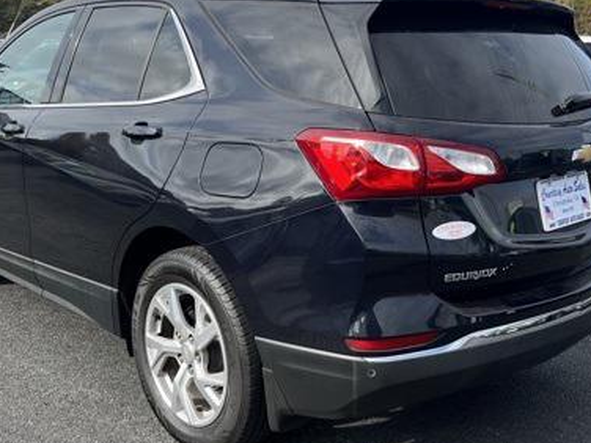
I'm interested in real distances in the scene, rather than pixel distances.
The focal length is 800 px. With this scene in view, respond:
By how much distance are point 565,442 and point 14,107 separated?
3.01 meters

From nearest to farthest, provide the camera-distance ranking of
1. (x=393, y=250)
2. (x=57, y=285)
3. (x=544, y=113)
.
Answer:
(x=393, y=250)
(x=544, y=113)
(x=57, y=285)

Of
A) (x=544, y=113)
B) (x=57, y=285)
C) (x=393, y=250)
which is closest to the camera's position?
(x=393, y=250)

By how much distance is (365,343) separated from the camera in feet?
8.15

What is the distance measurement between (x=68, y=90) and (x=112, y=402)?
57.0 inches

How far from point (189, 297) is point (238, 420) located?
517mm

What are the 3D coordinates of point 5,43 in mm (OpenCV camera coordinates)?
(-1620, -997, 4446)

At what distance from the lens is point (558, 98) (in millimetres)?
3081

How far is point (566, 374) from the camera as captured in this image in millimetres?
3836

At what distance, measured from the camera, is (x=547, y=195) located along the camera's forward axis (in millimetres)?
2821

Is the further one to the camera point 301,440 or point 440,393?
point 301,440

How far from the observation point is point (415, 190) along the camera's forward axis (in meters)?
2.48

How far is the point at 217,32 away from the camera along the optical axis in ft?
10.0

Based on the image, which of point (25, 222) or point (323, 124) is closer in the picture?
point (323, 124)

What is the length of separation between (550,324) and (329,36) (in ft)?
4.12

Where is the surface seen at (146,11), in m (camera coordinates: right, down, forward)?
(-0.64, -0.90, 3.43)

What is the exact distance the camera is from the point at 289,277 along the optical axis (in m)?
2.59

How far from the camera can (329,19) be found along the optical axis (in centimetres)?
276

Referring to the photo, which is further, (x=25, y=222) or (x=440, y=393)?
(x=25, y=222)

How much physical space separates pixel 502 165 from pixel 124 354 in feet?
7.31

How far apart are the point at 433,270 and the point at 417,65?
27.8 inches

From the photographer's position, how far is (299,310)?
8.47 ft

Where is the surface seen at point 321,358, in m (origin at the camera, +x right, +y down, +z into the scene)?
(0.08, 0.44, 2.56)
